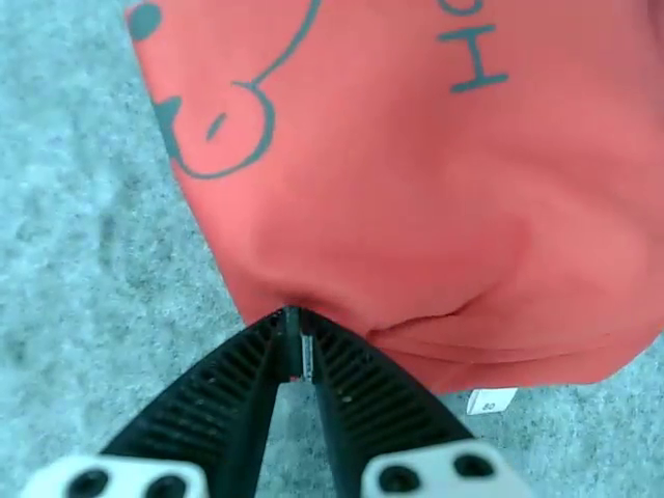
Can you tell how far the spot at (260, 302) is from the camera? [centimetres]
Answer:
14.5 centimetres
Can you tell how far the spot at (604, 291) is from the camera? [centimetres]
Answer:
14.2 centimetres
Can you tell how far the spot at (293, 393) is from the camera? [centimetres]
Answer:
15.8 centimetres
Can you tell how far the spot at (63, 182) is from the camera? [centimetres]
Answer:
14.2 centimetres
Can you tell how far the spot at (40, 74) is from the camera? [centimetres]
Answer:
13.7 centimetres
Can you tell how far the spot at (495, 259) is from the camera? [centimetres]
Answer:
14.2 centimetres
